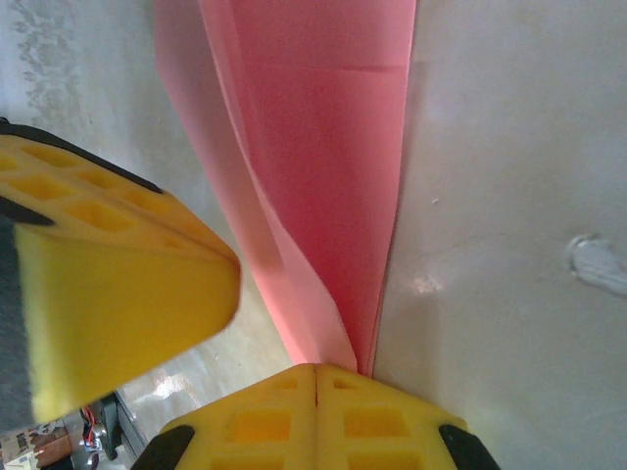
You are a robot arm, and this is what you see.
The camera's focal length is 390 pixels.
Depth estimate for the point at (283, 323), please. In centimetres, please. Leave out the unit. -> 10.3
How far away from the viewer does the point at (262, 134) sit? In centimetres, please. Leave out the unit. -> 9.4
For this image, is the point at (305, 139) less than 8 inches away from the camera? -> yes
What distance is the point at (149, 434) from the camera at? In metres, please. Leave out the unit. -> 0.240
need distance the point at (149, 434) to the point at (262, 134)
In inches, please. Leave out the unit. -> 8.9
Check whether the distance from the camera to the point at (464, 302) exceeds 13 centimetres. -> no
